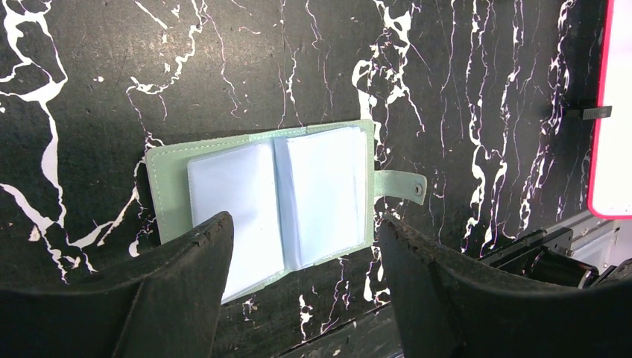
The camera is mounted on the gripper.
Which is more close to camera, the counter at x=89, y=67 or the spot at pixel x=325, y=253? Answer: the counter at x=89, y=67
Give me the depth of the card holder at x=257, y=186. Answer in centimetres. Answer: 20.5 cm
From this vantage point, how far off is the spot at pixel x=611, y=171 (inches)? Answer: 15.9 in
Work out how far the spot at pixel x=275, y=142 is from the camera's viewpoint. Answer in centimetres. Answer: 20.8 cm
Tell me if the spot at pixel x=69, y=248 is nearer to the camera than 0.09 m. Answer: no
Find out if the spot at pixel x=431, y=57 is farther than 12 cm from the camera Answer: yes
